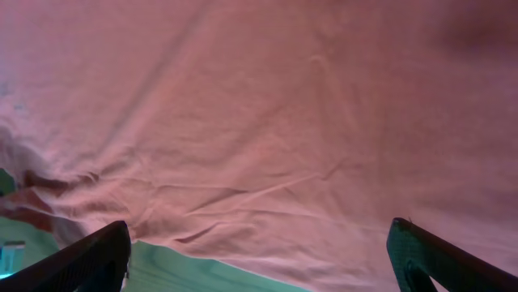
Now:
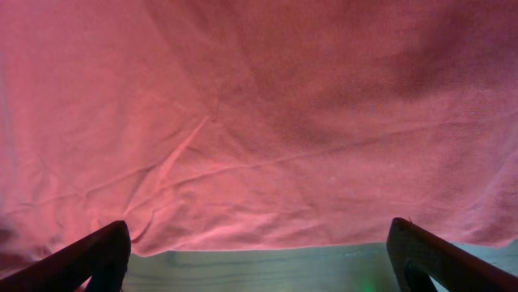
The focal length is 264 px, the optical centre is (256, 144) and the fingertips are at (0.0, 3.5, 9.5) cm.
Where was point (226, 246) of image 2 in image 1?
[269, 274]
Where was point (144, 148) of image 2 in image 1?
[244, 175]
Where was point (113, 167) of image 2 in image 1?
[203, 177]
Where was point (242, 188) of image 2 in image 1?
[314, 235]
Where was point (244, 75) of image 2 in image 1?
[369, 158]
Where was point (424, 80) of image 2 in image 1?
out of view
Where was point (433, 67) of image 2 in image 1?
out of view
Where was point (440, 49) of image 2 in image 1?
out of view
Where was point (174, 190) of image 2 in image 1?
[249, 214]
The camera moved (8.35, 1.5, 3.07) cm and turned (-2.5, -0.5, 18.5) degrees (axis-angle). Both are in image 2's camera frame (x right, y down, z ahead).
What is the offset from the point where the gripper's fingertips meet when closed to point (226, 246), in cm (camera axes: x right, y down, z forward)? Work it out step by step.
Match in image 1: (269, 274)
Lens distortion: small
Without the rotation = (269, 274) rotated by (2.5, 0.5, -18.5) degrees = (309, 249)
Parallax in x = 309 − 226 = 83 px
Pixels from centre = 309 − 256 = 53 px
Depth = (focal length × move right − pixels from centre × move ahead) / parallax = (264 × 8.35 − 53 × 3.07) / 83 = (2204.4 − 162.71) / 83 = 2041.69 / 83 = 24.6 cm
Right of the camera = (x − centre x) × depth / focal length = (226 − 256) × 24.6 / 264 = -2.8 cm
Down from the camera = (y − centre y) × depth / focal length = (246 − 144) × 24.6 / 264 = 9.5 cm
From the fingertips = (right, down, depth) − fingertips = (-2.8, 9.5, 24.6) − (0.0, 3.5, 9.5) = (-2.8, 6.0, 15.1) cm
Between the fingers? no
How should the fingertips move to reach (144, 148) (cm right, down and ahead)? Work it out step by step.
Match in image 1: (244, 175)
Lens distortion: small
Without the rotation = (244, 175) rotated by (2.5, 0.5, -18.5) degrees = (255, 165)
Parallax in x = 255 − 144 = 111 px
Pixels from centre = 255 − 256 = -1 px
Depth = (focal length × move right − pixels from centre × move ahead) / parallax = (264 × 8.35 − (-1) × 3.07) / 111 = (2204.4 − (-3.07)) / 111 = 2207.47 / 111 = 19.9 cm
Right of the camera = (x − centre x) × depth / focal length = (144 − 256) × 19.9 / 264 = -8.4 cm
Down from the camera = (y − centre y) × depth / focal length = (148 − 144) × 19.9 / 264 = 0.3 cm
From the fingertips = (right, down, depth) − fingertips = (-8.4, 0.3, 19.9) − (0.0, 3.5, 9.5) = (-8.4, -3.2, 10.4) cm
Between the fingers? no
